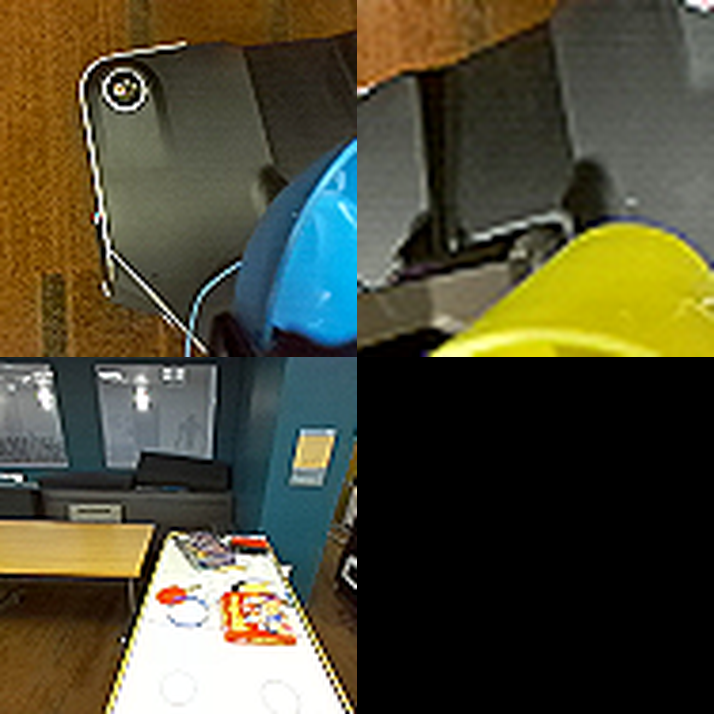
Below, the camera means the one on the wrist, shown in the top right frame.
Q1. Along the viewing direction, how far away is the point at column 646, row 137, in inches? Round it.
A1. 19 inches

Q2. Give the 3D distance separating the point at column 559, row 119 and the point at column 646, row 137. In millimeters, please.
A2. 130 millimeters

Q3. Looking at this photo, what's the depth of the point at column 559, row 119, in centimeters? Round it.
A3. 58 centimeters

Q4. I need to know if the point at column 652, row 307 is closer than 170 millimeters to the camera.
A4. yep

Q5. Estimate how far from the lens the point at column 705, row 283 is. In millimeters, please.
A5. 156 millimeters

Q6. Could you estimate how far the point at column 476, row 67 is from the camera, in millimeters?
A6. 683 millimeters

